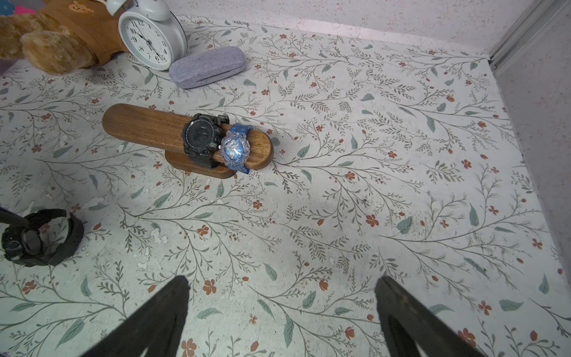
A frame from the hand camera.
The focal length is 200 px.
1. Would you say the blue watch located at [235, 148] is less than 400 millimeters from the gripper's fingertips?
Yep
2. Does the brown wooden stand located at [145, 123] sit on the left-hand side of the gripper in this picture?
Yep
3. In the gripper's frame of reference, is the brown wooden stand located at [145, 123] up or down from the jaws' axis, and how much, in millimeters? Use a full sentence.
The gripper's vertical error to the brown wooden stand located at [145, 123], expressed in its own frame, is 21 millimeters up.
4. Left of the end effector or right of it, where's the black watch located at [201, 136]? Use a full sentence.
Relative to my fingers, the black watch located at [201, 136] is on my left.
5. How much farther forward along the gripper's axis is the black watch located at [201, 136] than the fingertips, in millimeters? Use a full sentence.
Ignoring sideways offset, the black watch located at [201, 136] is ahead of the fingertips along the approach axis by 194 millimeters.
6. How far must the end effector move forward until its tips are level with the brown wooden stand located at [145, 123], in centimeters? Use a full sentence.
The forward offset of the brown wooden stand located at [145, 123] from the gripper's fingertips along the gripper's axis is 22.4 centimeters.
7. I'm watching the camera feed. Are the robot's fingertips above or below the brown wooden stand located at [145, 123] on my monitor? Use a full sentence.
In the photo, the robot's fingertips are below the brown wooden stand located at [145, 123].
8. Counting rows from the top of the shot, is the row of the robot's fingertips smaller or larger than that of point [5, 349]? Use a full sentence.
The row number is smaller for the robot's fingertips.
